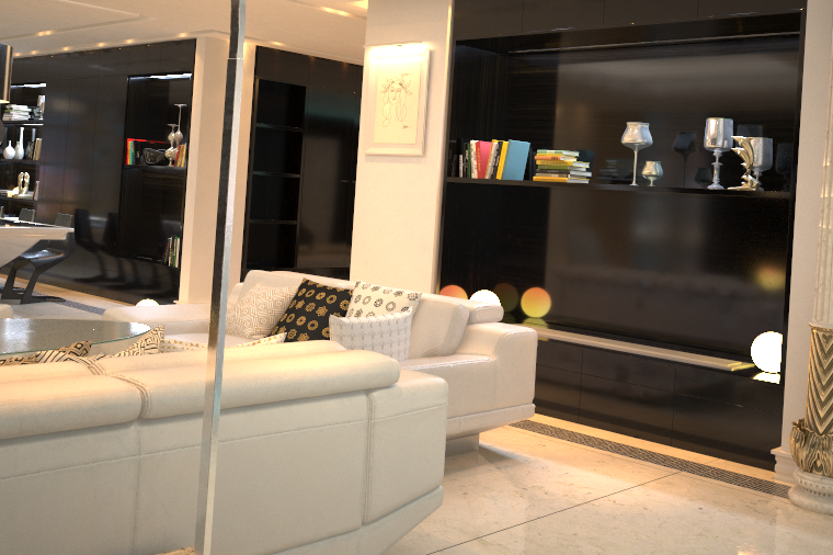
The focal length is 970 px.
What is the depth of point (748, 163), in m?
5.14
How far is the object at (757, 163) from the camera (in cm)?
541.1
